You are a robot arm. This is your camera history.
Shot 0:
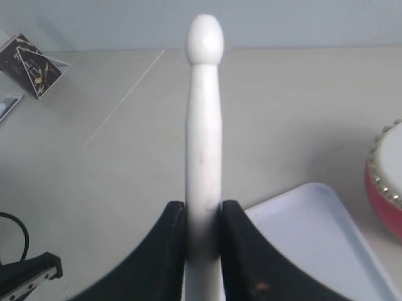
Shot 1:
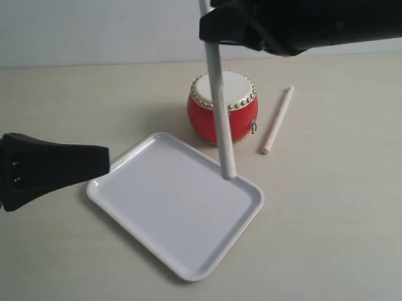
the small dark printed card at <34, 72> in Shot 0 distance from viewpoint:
120.3 centimeters
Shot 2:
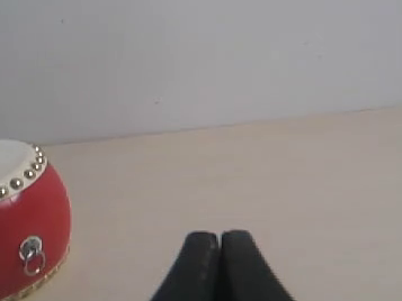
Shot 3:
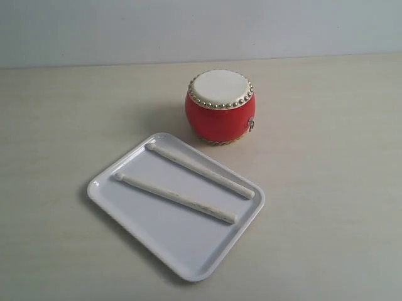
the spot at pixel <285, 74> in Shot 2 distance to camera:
68.7 centimeters
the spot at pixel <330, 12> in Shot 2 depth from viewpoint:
64.6 centimeters
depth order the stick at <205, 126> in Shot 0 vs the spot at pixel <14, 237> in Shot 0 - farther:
the spot at pixel <14, 237> in Shot 0
